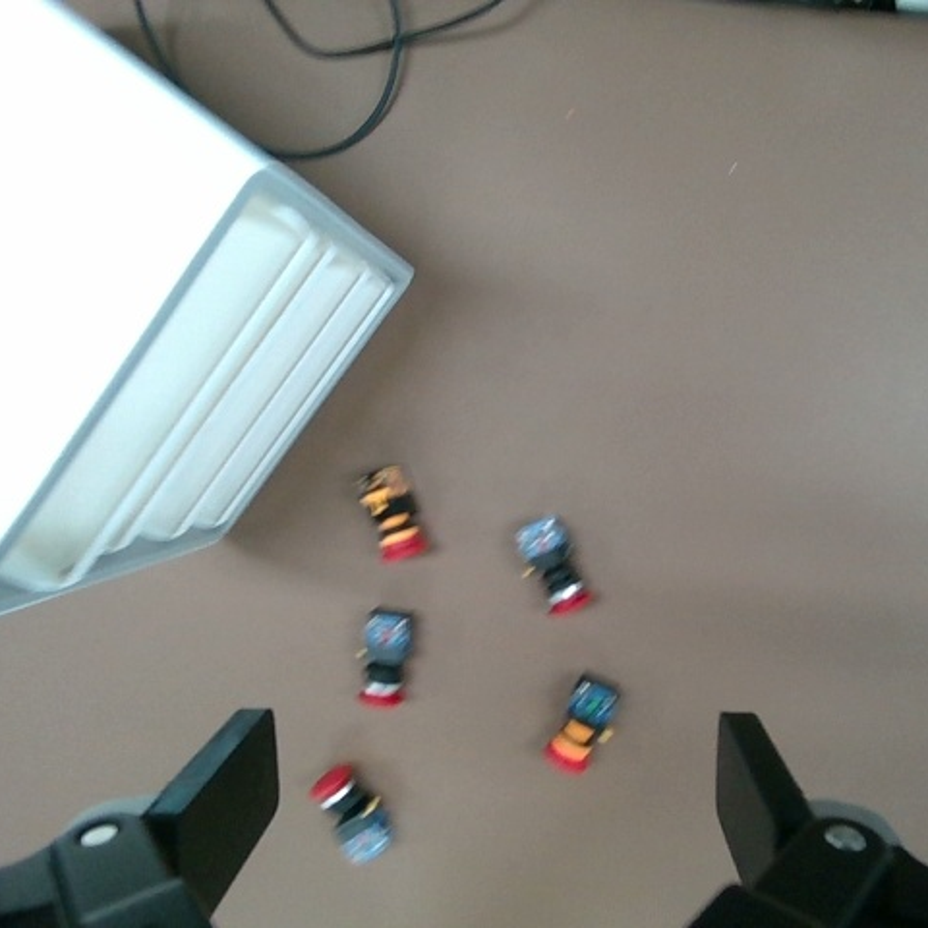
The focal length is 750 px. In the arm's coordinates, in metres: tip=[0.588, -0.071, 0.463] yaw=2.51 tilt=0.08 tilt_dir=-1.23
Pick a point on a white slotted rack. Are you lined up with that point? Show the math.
White slotted rack: at (134, 329)
Where the gripper would land: (570, 521)
Gap right in the image ≈ -0.195 m
Gap up in the image ≈ 0.126 m
Image right, in the arm's axes = (cos(yaw), sin(yaw)) = (cos(2.51), sin(2.51)) = (-0.807, 0.590)
Image up, in the arm's axes = (-sin(yaw), cos(yaw)) = (-0.590, -0.807)
Move = gap right * image right + gap up * image up = -0.195 * (-0.807, 0.590) + 0.126 * (-0.590, -0.807) = (0.083, -0.217) m
New position = tip + move = (0.588, -0.071) + (0.083, -0.217) = (0.671, -0.288) m
Length of the move = sqrt(0.083^2 + (-0.217)^2) = 0.232 m
Lined up (within 0.02 m)? 0.232 >= 0.02, so no
